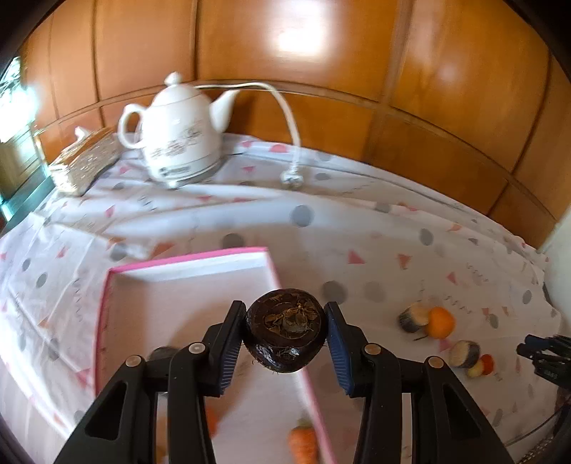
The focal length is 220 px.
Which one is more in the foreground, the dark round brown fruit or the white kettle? The dark round brown fruit
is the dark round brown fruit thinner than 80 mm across Yep
